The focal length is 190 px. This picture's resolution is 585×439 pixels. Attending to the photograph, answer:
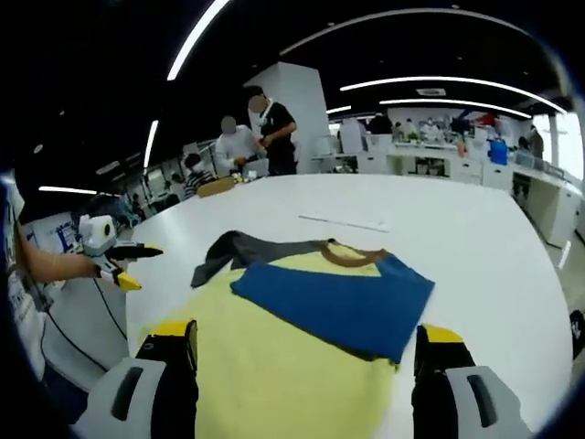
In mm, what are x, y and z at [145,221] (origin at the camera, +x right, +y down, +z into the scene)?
(-1330, -116, 1246)

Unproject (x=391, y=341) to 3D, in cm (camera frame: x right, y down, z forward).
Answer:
(9.9, 11.8, 17.7)

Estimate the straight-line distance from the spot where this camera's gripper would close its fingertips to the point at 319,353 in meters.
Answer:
0.106

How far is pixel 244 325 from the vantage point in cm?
25.1

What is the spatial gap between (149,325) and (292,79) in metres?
3.410

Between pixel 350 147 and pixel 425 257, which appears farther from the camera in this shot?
pixel 350 147

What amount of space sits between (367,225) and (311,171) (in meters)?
2.595

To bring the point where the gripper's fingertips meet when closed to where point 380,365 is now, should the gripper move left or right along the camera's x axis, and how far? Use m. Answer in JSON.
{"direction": "right", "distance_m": 0.069}

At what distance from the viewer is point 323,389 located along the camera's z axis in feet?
0.501

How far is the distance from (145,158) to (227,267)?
17.568 feet

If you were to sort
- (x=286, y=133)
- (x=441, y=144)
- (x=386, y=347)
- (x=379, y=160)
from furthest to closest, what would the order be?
(x=441, y=144), (x=379, y=160), (x=286, y=133), (x=386, y=347)

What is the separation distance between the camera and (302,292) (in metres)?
0.289

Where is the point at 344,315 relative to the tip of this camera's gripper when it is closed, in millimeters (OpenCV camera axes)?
(42, 47, 104)

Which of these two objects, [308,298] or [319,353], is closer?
[319,353]

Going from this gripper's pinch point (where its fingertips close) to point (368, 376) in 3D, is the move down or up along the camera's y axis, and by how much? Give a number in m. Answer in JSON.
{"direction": "down", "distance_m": 0.090}

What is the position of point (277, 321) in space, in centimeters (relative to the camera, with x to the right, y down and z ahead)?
(-3.5, 12.0, 25.0)

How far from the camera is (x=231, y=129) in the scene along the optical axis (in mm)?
1670

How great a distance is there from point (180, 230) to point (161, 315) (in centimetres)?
57.4

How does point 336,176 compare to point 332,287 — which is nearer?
point 332,287

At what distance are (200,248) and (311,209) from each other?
37.4 centimetres

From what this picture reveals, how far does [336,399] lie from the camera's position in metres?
0.139

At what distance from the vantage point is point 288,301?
27.6 centimetres

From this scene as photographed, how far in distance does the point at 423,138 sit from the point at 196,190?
563.3cm

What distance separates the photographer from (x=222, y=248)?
0.435 meters

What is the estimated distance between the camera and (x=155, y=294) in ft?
1.125

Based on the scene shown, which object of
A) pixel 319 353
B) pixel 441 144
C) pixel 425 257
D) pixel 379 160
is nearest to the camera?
pixel 319 353

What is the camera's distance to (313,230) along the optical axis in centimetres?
49.6
